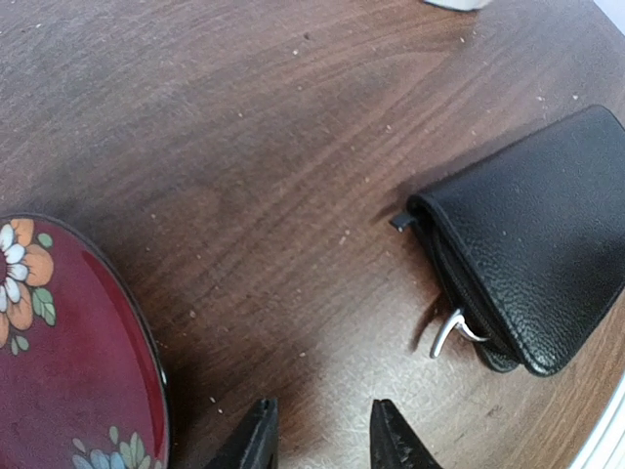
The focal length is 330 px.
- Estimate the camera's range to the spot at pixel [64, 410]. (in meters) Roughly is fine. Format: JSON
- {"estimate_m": 0.10}
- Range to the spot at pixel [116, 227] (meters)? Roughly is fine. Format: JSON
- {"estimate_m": 0.13}
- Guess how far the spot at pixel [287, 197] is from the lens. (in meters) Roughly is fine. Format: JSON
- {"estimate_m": 0.15}
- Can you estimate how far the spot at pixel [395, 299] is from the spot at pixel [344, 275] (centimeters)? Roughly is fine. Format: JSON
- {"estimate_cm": 3}
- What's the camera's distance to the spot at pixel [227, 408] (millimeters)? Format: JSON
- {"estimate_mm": 125}
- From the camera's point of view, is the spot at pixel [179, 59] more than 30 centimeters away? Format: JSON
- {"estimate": false}
